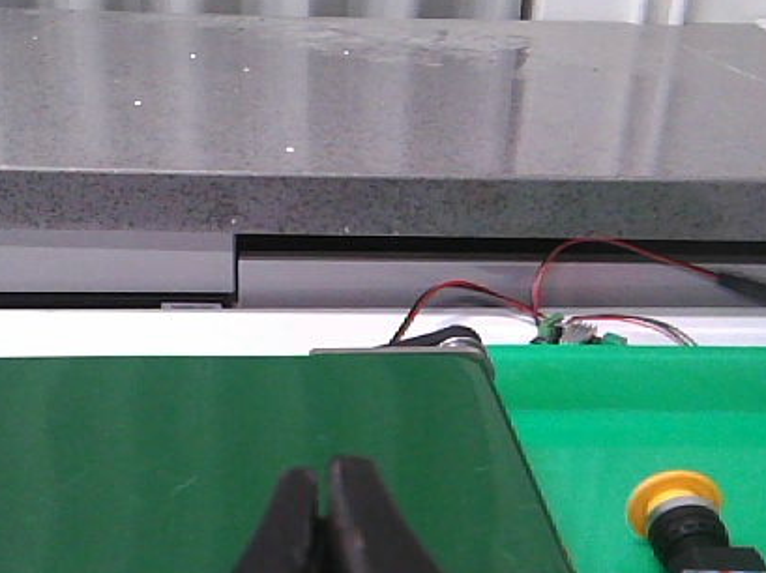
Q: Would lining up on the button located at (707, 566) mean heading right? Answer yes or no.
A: Yes.
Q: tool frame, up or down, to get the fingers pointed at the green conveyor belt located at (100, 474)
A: Down.
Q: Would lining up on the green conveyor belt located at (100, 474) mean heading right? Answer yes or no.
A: No.
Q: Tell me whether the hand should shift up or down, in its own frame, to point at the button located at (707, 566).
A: Down.
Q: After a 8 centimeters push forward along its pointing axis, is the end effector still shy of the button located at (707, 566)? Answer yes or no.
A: Yes.
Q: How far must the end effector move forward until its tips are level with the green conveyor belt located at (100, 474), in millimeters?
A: 177 millimeters.
